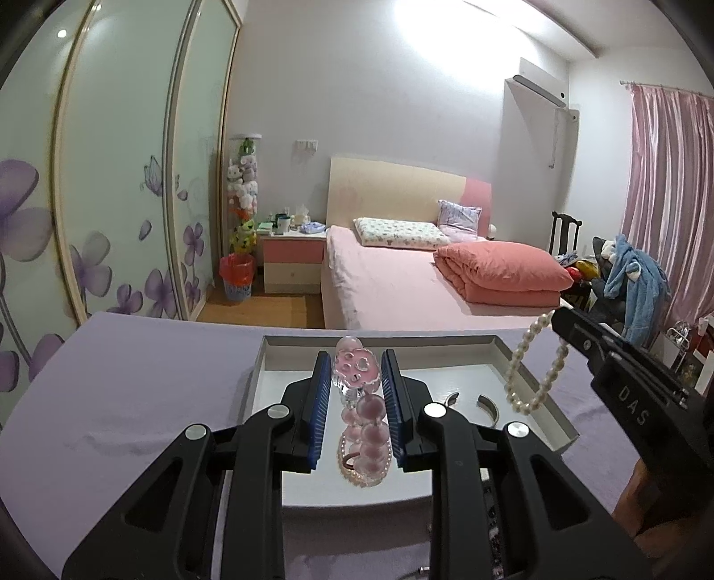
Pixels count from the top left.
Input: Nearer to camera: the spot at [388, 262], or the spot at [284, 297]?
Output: the spot at [388, 262]
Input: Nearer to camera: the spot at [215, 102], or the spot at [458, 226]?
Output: the spot at [215, 102]
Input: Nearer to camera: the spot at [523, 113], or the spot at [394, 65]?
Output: the spot at [394, 65]
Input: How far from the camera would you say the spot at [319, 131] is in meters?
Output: 1.9 metres
